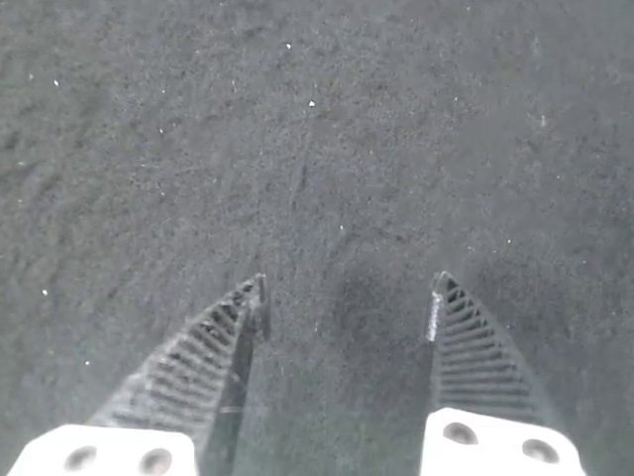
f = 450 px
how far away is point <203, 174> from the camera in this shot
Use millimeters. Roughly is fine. 162 mm
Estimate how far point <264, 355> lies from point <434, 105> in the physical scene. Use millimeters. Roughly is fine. 108 mm
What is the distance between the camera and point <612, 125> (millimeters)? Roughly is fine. 163 mm
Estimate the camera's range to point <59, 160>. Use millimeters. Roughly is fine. 163 mm
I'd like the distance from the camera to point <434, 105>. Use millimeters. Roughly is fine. 164 mm
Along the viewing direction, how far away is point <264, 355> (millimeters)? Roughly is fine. 156 mm
